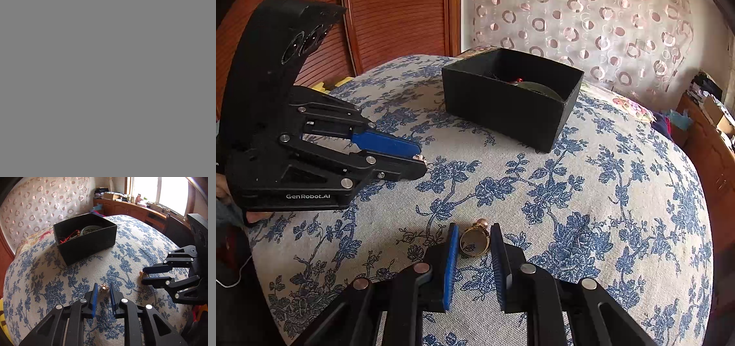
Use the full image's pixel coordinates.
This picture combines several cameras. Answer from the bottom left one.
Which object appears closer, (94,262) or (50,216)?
(94,262)

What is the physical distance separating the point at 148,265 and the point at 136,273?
0.042 metres

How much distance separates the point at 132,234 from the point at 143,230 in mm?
84

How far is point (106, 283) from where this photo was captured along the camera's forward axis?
0.447ft

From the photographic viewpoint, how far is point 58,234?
193mm

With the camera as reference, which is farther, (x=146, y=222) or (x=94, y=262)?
(x=146, y=222)

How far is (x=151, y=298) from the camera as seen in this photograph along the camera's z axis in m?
0.116

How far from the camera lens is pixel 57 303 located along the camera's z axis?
109 mm

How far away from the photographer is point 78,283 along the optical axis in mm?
134

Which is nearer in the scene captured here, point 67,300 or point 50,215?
point 67,300

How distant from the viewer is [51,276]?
141 millimetres

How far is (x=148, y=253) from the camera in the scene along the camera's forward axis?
184mm

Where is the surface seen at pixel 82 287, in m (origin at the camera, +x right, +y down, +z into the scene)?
(-0.038, 0.038, 0.130)

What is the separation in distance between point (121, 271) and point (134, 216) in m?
1.393

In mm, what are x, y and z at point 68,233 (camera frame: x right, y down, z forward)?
(-109, -97, 215)

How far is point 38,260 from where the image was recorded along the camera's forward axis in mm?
168

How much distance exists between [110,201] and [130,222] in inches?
59.94
